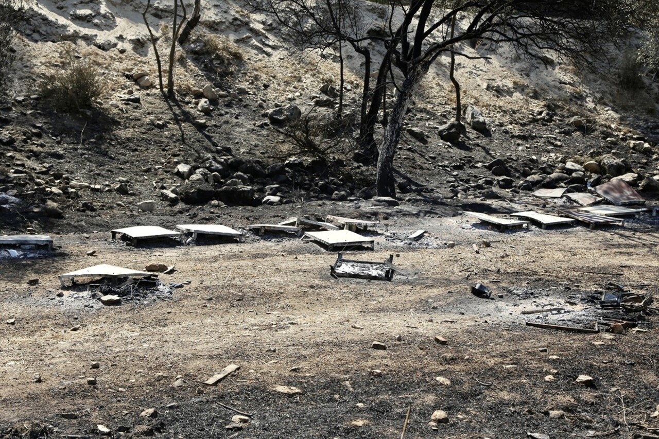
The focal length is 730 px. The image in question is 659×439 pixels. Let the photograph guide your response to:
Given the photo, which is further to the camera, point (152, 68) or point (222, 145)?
point (152, 68)

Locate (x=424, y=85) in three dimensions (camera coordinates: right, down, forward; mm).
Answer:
(2635, -3728, 20250)

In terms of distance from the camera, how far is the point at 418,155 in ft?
52.4

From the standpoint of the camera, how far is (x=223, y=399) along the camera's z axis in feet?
14.0

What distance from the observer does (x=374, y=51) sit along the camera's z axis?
22.0 metres

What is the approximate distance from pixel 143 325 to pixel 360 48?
1084cm

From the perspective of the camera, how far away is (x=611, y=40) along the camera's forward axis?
13562 millimetres

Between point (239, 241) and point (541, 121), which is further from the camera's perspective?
point (541, 121)

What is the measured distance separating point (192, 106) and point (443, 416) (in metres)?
13.2

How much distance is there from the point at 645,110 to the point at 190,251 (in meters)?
17.8

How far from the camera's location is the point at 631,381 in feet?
15.6

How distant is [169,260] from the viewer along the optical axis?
802cm

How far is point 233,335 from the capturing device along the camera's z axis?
5406 millimetres

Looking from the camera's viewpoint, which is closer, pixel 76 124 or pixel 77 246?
pixel 77 246

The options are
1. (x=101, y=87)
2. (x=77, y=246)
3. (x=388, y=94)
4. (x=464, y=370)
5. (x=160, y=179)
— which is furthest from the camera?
(x=388, y=94)

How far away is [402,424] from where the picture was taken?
407 cm

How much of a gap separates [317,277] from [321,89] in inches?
455

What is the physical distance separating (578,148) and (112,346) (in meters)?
15.7

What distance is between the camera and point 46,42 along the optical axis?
55.0 ft

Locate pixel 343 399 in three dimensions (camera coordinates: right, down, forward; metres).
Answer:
(0.08, 1.07, 4.35)

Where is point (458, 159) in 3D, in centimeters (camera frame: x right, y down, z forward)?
(288, -133, 1622)

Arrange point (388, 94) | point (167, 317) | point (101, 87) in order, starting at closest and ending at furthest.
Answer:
point (167, 317)
point (101, 87)
point (388, 94)

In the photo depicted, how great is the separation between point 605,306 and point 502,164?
981 centimetres
